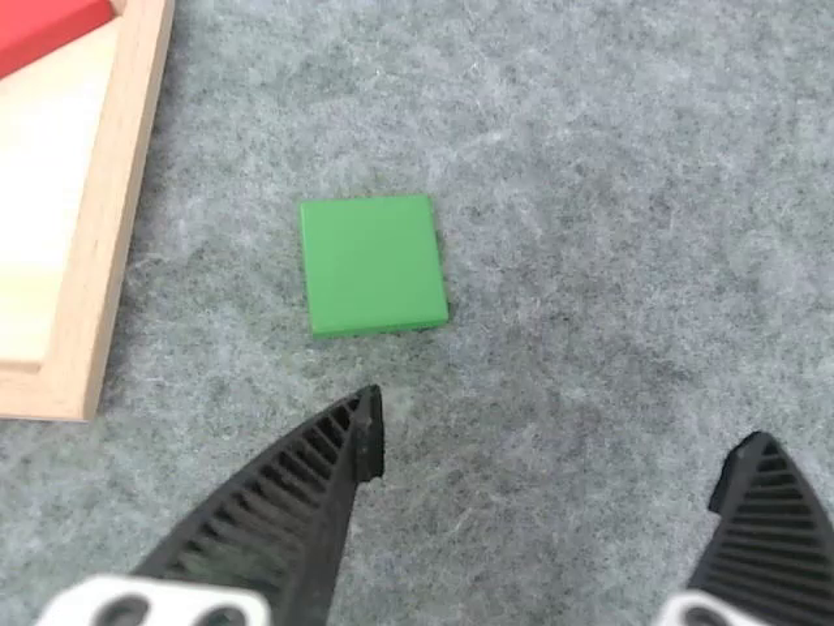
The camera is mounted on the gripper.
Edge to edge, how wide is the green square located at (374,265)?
3.6 centimeters
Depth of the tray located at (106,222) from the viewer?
14.5 centimeters
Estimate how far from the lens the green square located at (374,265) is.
15.6 centimeters
